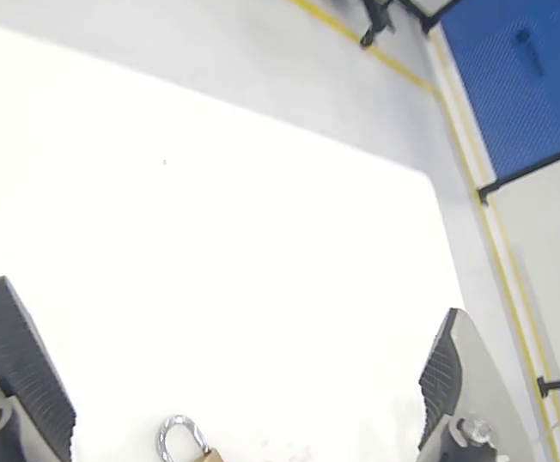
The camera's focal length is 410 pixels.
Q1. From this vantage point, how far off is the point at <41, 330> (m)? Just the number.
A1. 0.26

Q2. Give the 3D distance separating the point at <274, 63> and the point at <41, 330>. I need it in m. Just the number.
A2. 1.86

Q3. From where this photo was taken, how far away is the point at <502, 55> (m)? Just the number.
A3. 3.12

